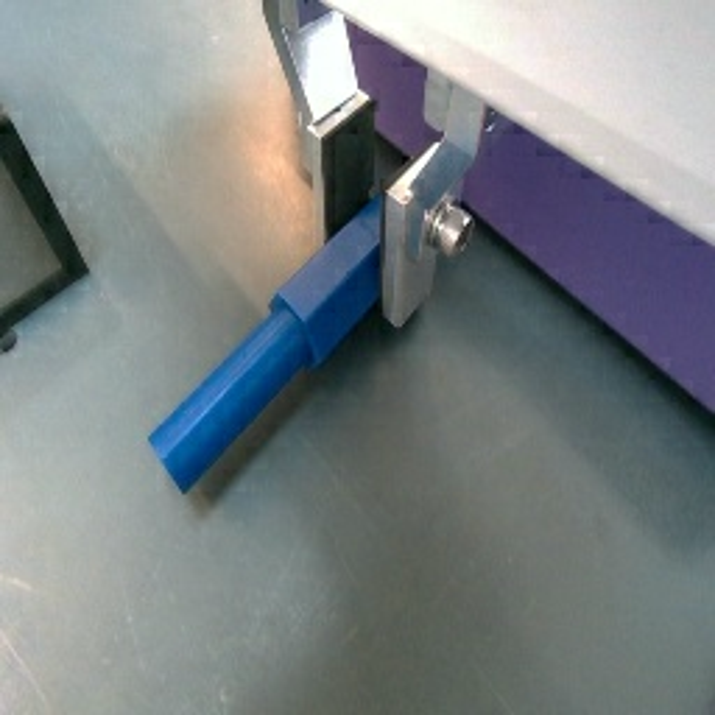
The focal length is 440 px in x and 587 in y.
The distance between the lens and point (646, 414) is 13.9cm.
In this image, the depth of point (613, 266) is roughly 13.6cm.
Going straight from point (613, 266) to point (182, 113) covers 18.2cm.
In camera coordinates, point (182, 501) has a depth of 12.3cm.
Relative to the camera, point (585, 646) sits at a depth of 11.0cm.
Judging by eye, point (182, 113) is 19.8cm from the camera.
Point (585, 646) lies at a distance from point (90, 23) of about 29.6cm.
